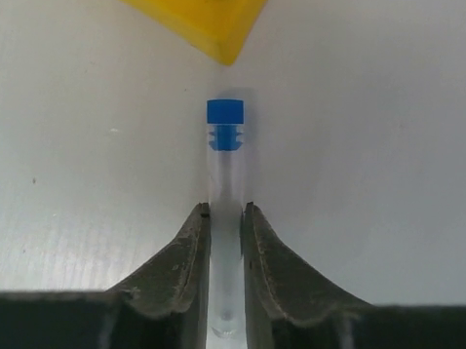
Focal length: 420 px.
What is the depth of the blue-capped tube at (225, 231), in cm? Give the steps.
Real size: about 8.7 cm
Edge pixels: (225, 99), (225, 336)
Apparent size = 336 - 99 = 237 px
Depth = focal length * real size / apparent size = 420 * 8.7 / 237 = 15.4 cm
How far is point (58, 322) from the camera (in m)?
0.033
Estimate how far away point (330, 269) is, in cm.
15.4
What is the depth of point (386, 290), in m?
0.154
